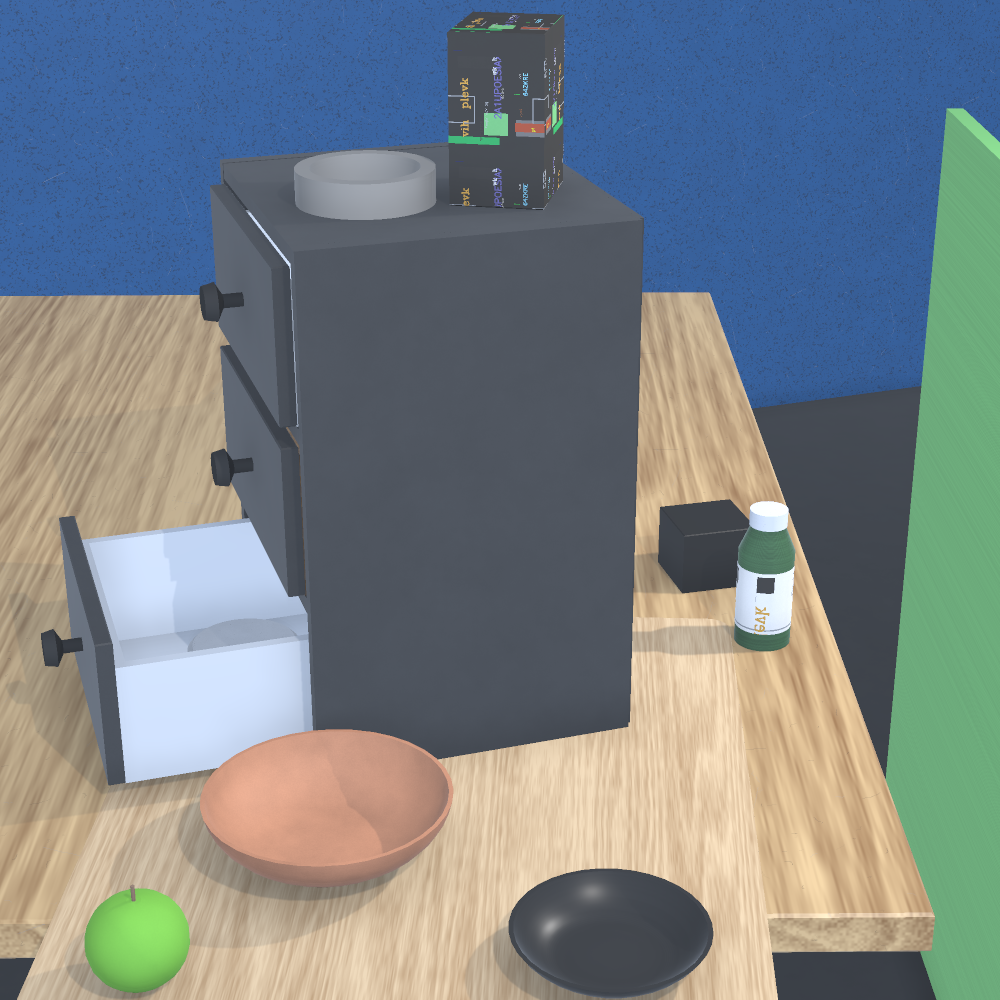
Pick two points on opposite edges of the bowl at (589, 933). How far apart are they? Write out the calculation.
Actual size ≈ 12.2 cm
Edge pixels: (509, 933), (712, 933)
Size in the image = 712 − 509 = 203 px
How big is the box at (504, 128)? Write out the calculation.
Actual size ≈ 13.1 cm
Edge pixels: (504, 207), (506, 13)
Size in the image = √((506 − 504)² + (207 − 13)²) = 194 px
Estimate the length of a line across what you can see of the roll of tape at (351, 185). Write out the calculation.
Actual size ≈ 9.4 cm
Edge pixels: (294, 185), (435, 185)
Size in the image = 435 − 294 = 141 px
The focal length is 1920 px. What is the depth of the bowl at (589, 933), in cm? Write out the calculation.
Depth = focal length × actual size ÷ size in the image = 1920 × 12.2 ÷ 203 = 115.4 cm
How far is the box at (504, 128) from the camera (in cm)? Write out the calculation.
Depth = focal length × actual size ÷ size in the image = 1920 × 13.1 ÷ 194 = 129.6 cm
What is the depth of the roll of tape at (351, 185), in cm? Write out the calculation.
Depth = focal length × actual size ÷ size in the image = 1920 × 9.4 ÷ 141 = 128.0 cm
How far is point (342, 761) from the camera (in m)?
1.334
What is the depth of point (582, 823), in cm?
130.4
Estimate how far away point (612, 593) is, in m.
1.373
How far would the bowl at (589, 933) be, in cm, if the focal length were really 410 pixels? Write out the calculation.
Depth = focal length × actual size ÷ size in the image = 410 × 12.2 ÷ 203 = 24.6 cm
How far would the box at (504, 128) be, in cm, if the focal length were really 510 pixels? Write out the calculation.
Depth = focal length × actual size ÷ size in the image = 510 × 13.1 ÷ 194 = 34.4 cm
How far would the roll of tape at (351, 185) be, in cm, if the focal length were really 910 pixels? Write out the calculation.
Depth = focal length × actual size ÷ size in the image = 910 × 9.4 ÷ 141 = 60.7 cm
